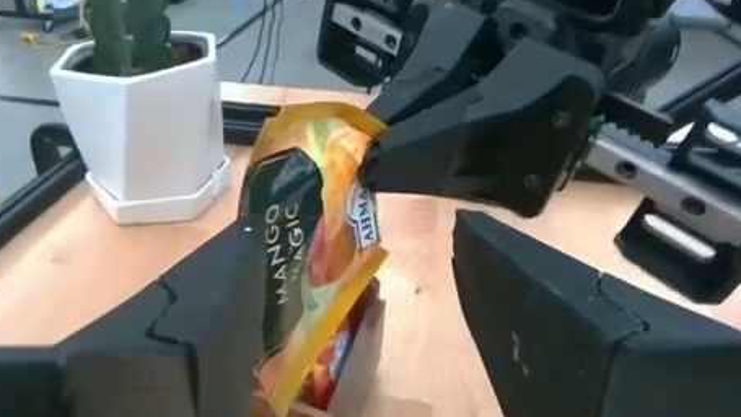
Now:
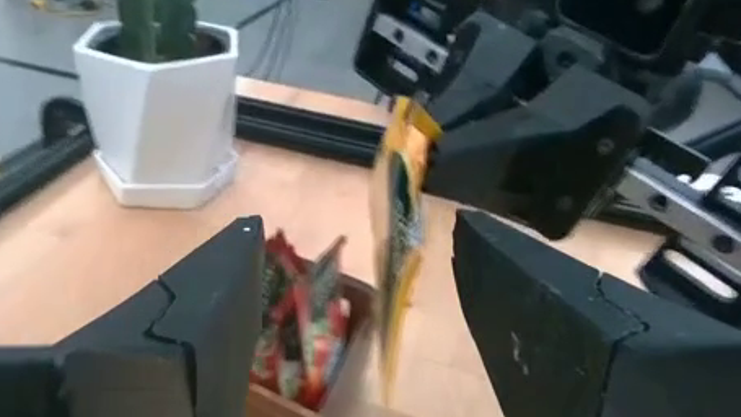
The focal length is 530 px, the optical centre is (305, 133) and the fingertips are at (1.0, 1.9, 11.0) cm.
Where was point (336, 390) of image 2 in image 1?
[341, 385]
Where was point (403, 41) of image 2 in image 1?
[361, 29]
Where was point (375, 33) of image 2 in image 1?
[334, 23]
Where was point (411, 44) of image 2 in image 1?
[369, 31]
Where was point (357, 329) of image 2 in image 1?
[361, 320]
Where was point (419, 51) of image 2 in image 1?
[378, 37]
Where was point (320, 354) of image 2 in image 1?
[324, 353]
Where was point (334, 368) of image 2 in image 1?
[338, 364]
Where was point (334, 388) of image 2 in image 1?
[339, 384]
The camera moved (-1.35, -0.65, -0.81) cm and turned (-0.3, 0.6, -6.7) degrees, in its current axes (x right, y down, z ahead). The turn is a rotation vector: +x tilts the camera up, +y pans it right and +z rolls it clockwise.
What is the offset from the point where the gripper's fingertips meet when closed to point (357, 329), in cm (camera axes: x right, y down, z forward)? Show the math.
Same point in image 1: (361, 320)
Lens distortion: small
Corrected for the turn = (361, 320) rotated by (0.3, -0.6, 6.7) degrees = (333, 322)
Parallax in x = 333 - 357 = -24 px
Pixels from centre = 333 - 305 = 28 px
Depth = (focal length · move right - pixels from centre · move ahead) / parallax = (530 · (-1.35) - 28 · (-0.81)) / (-24) = (-715.5 - (-22.68)) / (-24) = -692.82 / (-24) = 28.9 cm
Right of the camera = (x - centre x) · depth / focal length = (357 - 305) · 28.9 / 530 = 2.8 cm
Down from the camera = (y - centre y) · depth / focal length = (329 - 133) · 28.9 / 530 = 10.7 cm
From the fingertips = (right, down, depth) - fingertips = (2.8, 10.7, 28.9) - (1.0, 1.9, 11.0) = (1.8, 8.8, 17.9) cm
Between the fingers? no
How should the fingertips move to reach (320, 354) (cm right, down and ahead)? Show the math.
Same point in image 1: (324, 353)
Lens distortion: small
Corrected for the turn = (324, 353) rotated by (0.3, -0.6, 6.7) degrees = (293, 350)
Parallax in x = 293 - 320 = -27 px
Pixels from centre = 293 - 305 = -12 px
Depth = (focal length · move right - pixels from centre · move ahead) / parallax = (530 · (-1.35) - (-12) · (-0.81)) / (-27) = (-715.5 - 9.72) / (-27) = -725.22 / (-27) = 26.9 cm
Right of the camera = (x - centre x) · depth / focal length = (320 - 305) · 26.9 / 530 = 0.8 cm
Down from the camera = (y - centre y) · depth / focal length = (354 - 133) · 26.9 / 530 = 11.2 cm
From the fingertips = (right, down, depth) - fingertips = (0.8, 11.2, 26.9) - (1.0, 1.9, 11.0) = (-0.2, 9.3, 15.9) cm
Between the fingers? no
